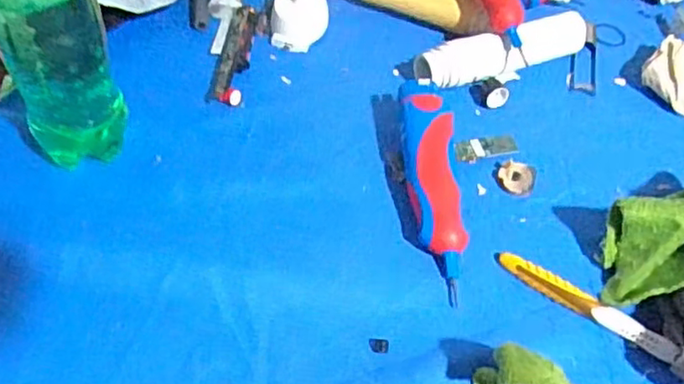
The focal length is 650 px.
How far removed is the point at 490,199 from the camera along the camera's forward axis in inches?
17.09

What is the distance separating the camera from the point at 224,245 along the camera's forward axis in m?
0.403

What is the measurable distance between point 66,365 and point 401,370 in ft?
0.596

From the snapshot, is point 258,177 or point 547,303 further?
point 258,177

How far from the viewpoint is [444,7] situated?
1.747ft

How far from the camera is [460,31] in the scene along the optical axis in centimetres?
53.2

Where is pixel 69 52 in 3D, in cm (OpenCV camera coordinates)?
(-15.4, -7.9, 36.7)

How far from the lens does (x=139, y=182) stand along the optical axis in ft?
1.412

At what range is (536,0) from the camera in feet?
1.868

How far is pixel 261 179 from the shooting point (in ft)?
1.455

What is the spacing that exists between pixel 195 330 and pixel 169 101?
0.617ft

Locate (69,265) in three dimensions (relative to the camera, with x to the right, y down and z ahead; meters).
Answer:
(-0.162, 0.044, 0.385)

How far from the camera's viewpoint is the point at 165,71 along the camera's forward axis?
49.4 centimetres

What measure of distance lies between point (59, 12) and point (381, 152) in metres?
0.222

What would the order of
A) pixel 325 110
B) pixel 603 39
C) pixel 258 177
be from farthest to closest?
1. pixel 603 39
2. pixel 325 110
3. pixel 258 177

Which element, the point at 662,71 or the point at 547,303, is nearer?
the point at 547,303

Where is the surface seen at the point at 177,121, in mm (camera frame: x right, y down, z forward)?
(-119, -51, 470)

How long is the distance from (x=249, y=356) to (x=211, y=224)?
0.306ft

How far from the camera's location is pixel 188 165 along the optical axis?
0.444m

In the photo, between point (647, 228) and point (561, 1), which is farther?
point (561, 1)

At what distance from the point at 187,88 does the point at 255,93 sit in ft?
0.166

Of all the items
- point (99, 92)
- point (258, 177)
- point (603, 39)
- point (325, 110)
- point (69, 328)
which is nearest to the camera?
point (69, 328)

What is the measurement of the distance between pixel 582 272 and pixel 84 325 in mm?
298
